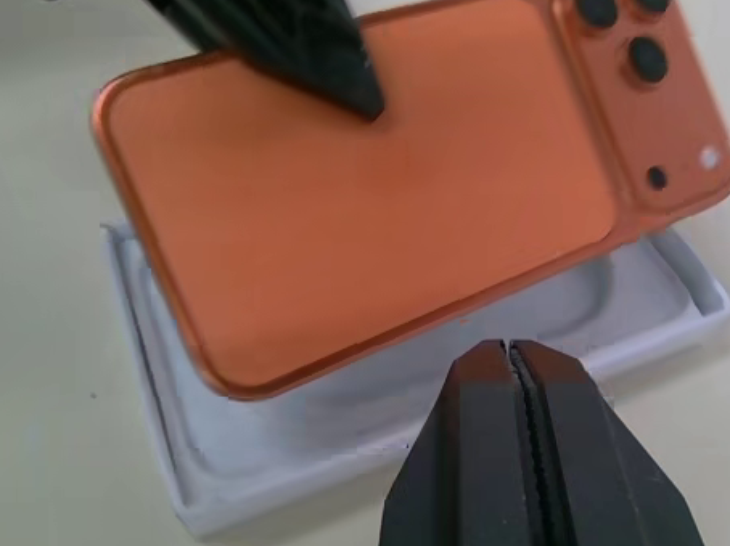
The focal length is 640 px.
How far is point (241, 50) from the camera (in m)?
0.138
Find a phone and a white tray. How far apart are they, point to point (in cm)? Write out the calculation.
Phone: pixel (547, 134), depth ≈ 17.3 cm
White tray: pixel (237, 460), depth ≈ 17.6 cm
Gap in the image plane ≈ 12.4 cm
Depth gap = 17.6 - 17.3 = 0.3 cm
Total distance = √(gap in the image plane² + depth gap²) = √(12.4² + 0.3²) = 12.4 cm
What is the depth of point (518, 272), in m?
0.164
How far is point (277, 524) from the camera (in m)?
0.169
